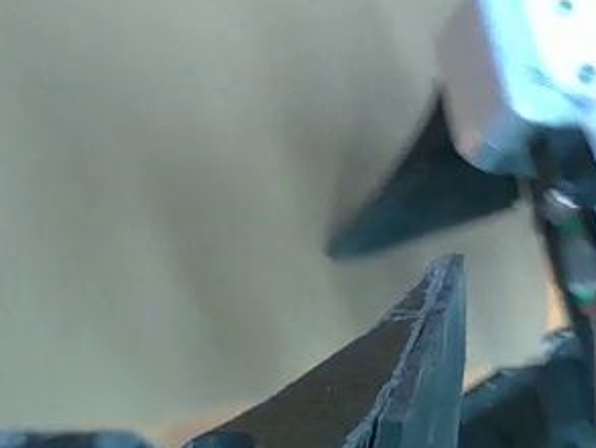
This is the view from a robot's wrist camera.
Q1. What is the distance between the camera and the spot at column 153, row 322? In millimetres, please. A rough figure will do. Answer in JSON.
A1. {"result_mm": 324}

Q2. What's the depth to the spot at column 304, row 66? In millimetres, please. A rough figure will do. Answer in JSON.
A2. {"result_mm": 351}

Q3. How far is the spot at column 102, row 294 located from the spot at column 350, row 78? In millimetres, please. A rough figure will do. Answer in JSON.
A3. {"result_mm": 124}

